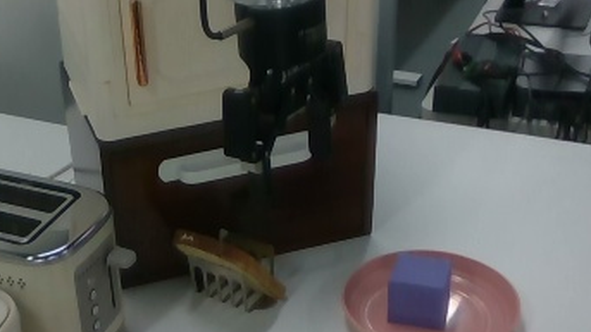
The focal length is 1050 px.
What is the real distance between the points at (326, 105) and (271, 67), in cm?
9.8
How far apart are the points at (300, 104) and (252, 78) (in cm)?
5.8
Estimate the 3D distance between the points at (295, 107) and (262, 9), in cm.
9.2
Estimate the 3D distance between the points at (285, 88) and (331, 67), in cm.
7.8
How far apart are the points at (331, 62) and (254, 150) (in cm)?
12.4
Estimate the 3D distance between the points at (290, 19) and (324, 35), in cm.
4.2
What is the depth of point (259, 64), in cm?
86.3
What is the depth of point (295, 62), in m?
0.854
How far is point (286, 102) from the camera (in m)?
0.879
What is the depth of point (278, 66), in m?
0.857
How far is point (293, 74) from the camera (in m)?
0.888
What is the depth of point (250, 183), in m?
0.904
